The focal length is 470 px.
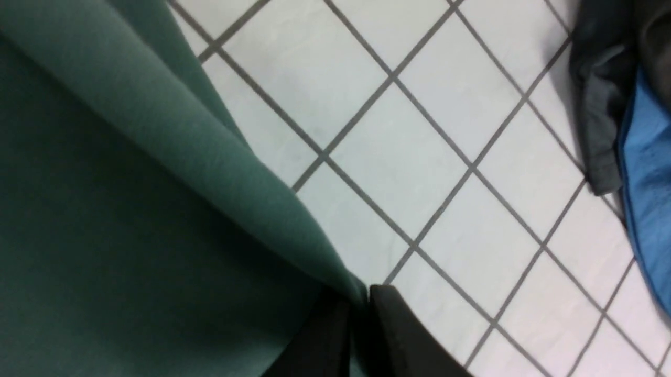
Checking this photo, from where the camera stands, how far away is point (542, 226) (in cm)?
22.9

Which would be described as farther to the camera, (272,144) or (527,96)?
(527,96)

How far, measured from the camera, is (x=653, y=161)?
0.806 feet

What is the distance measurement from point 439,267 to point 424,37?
0.097 metres

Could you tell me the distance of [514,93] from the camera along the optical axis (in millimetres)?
221

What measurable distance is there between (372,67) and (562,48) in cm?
10.7

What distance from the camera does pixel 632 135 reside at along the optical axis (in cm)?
23.4

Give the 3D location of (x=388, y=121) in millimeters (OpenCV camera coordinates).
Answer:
(17, -31, 194)

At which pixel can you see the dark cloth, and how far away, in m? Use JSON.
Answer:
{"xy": [603, 105], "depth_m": 0.233}

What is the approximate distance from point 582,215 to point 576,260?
0.075 feet

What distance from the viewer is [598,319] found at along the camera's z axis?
246 millimetres

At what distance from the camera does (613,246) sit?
251 millimetres

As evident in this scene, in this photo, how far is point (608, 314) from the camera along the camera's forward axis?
24.9 centimetres

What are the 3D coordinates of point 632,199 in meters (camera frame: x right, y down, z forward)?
(0.148, 0.001, 0.246)

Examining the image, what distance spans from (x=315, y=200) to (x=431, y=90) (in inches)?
2.78

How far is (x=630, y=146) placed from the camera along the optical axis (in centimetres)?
23.6
